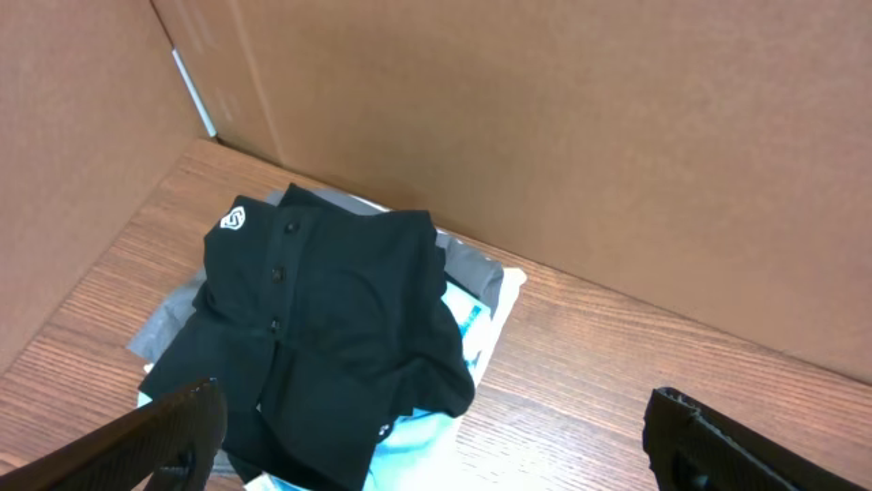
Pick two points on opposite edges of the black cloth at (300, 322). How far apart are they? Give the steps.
Real size ≈ 22.8 cm
Endpoints: (207, 281), (471, 398)
Apparent size = √((471 − 207)² + (398 − 281)²) = 289 px
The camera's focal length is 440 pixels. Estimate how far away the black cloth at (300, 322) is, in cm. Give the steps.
Depth = focal length × real size / apparent size = 440 × 22.8 / 289 = 34.7 cm
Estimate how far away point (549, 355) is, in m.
0.507
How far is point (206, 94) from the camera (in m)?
0.510
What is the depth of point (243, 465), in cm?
32.0
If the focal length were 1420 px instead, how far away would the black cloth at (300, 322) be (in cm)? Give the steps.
Depth = focal length × real size / apparent size = 1420 × 22.8 / 289 = 112.0 cm
